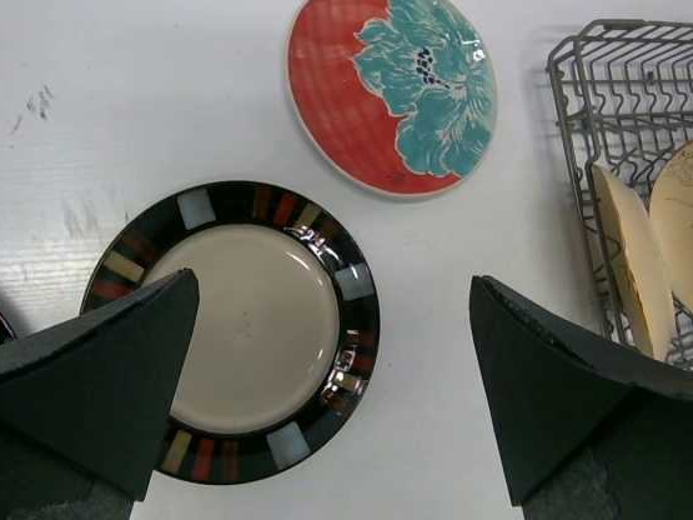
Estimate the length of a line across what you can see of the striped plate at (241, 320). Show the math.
True span ≈ 22.1 cm
Edge pixels: (179, 192), (306, 457)
Span in the image = √((306 − 179)² + (457 − 192)²) = 294 px
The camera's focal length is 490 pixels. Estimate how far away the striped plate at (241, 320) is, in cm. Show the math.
Distance = focal length × true span / span in the image = 490 × 22.1 / 294 = 36.8 cm
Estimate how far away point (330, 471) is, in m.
0.398
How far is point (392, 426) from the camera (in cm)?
42.4
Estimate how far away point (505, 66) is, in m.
0.527
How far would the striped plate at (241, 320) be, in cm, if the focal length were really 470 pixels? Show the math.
Distance = focal length × true span / span in the image = 470 × 22.1 / 294 = 35.3 cm
